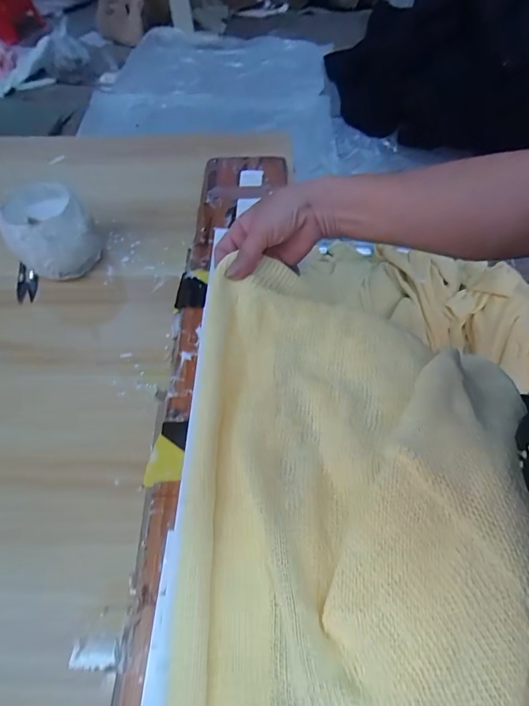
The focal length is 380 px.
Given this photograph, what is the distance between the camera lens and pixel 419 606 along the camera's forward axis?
22.4 centimetres

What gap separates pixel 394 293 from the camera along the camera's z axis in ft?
3.686

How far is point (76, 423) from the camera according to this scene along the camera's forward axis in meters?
0.359

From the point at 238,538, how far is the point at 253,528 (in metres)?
0.013

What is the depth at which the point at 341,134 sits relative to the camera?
2.011 metres

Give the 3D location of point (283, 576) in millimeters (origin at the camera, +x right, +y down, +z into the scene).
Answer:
(13, 152, 249)

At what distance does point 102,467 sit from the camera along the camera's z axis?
33.5 cm

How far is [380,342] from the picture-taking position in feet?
1.193

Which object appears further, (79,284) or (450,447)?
(79,284)

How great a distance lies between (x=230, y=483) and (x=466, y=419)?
18.7 cm

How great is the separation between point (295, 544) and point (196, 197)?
21.27 inches

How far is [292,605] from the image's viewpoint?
0.790 feet

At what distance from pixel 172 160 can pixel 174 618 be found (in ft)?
1.966

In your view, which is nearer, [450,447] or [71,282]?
[450,447]

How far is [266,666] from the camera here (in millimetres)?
242

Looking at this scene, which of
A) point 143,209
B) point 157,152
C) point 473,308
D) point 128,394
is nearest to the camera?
point 128,394

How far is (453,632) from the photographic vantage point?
0.686 ft

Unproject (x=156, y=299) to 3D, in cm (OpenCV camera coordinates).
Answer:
(-12.5, -6.1, 44.3)

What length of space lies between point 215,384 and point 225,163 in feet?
1.230

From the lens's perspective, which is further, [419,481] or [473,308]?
[473,308]

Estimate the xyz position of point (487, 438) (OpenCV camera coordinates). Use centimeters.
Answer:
(15.3, 5.9, 25.5)

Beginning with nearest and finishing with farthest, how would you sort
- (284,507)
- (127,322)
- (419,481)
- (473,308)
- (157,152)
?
(419,481)
(284,507)
(127,322)
(157,152)
(473,308)

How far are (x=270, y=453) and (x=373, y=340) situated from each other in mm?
148
